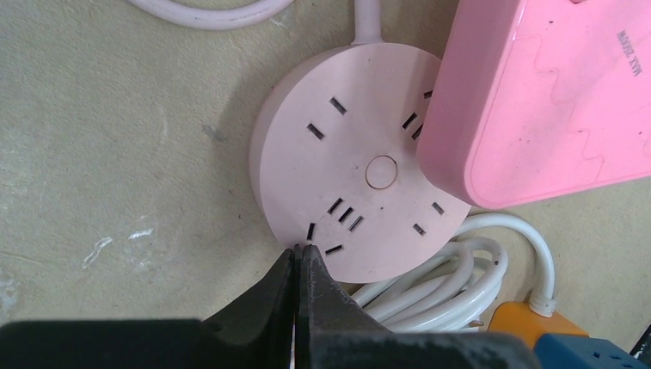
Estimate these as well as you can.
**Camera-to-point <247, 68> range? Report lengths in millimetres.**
Around 152 mm.

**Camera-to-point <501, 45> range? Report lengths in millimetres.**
Around 99 mm.

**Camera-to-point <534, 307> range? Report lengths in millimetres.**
Around 231 mm.

